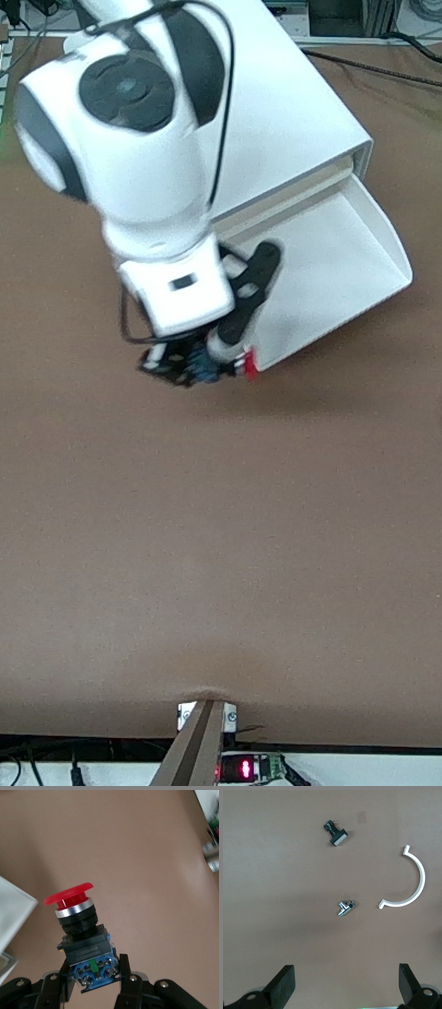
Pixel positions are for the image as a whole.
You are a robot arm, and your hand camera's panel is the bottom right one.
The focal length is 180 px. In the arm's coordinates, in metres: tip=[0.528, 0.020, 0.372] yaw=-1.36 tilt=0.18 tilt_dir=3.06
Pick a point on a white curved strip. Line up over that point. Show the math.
White curved strip: at (422, 877)
Spot straight below the gripper: (361, 890)
Offset right in the image: about 0.173 m
Offset up in the image: about 0.037 m
Image right, in the arm's axes = (cos(yaw), sin(yaw)) = (cos(-1.36), sin(-1.36)) = (0.209, -0.978)
Image up, in the arm's axes = (-sin(yaw), cos(yaw)) = (0.978, 0.209)
Move = offset right * image right + offset up * image up = 0.173 * (0.209, -0.978) + 0.037 * (0.978, 0.209) = (0.072, -0.161) m
New position = tip + move = (0.528, 0.020) + (0.072, -0.161) = (0.600, -0.141) m
Length of the move = sqrt(0.072^2 + (-0.161)^2) = 0.176 m
Lined up already (within 0.02 m)? 0.176 >= 0.02, so no
